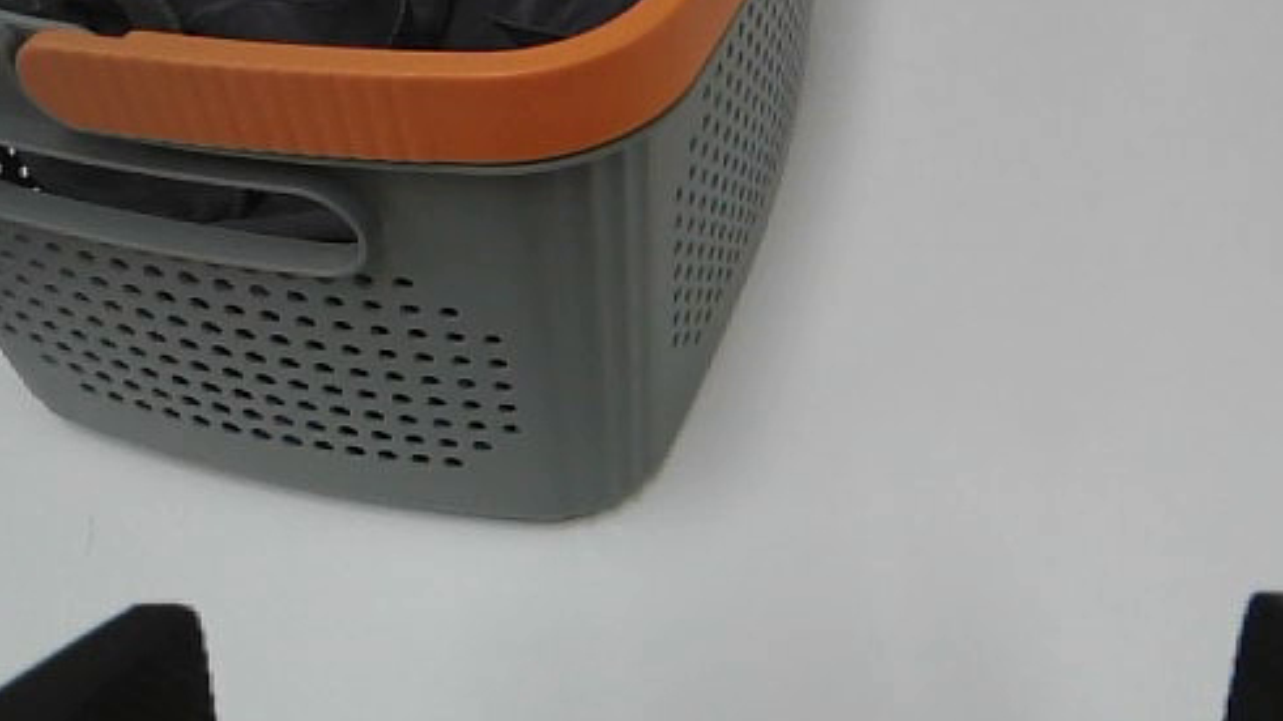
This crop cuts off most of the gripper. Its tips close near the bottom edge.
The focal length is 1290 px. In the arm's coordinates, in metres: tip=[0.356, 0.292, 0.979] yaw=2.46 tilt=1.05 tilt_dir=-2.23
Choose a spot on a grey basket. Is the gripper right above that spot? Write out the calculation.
Grey basket: pixel (508, 333)
Where the gripper would land: below the image
Error right in the image: about -0.057 m
Error up in the image: about 0.169 m
Image right, in the arm's axes = (cos(yaw), sin(yaw)) = (cos(2.46), sin(2.46)) = (-0.777, 0.630)
Image up, in the arm's axes = (-sin(yaw), cos(yaw)) = (-0.630, -0.777)
Move = error right * image right + error up * image up = -0.057 * (-0.777, 0.630) + 0.169 * (-0.630, -0.777) = (-0.062, -0.167) m
Target = tip + move = (0.356, 0.292) + (-0.062, -0.167) = (0.294, 0.125) m
Distance to move = sqrt((-0.062)^2 + (-0.167)^2) = 0.178 m
Lined up (within 0.02 m)? 0.178 >= 0.02, so no
